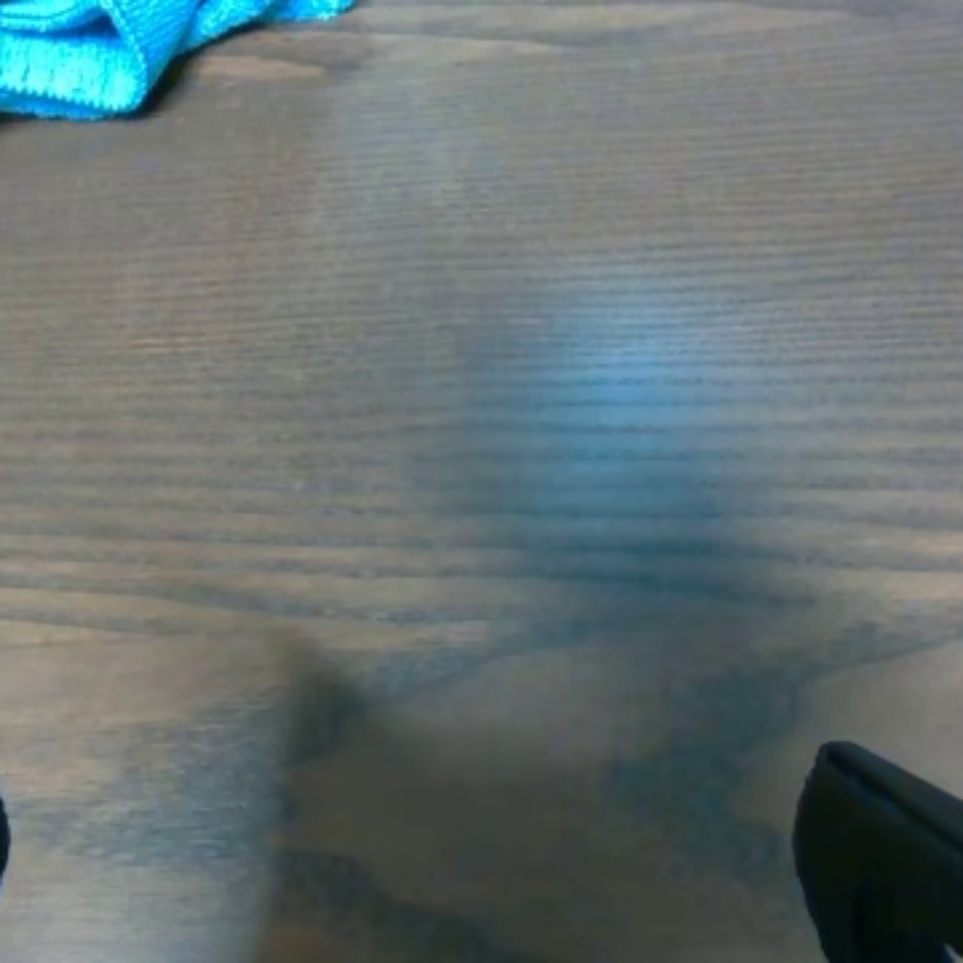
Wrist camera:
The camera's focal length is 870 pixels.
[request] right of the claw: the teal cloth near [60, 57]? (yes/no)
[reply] no
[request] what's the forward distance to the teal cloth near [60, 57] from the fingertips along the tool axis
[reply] ~0.213 m
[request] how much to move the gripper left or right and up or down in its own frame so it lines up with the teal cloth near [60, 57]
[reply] left 0.096 m, up 0.073 m
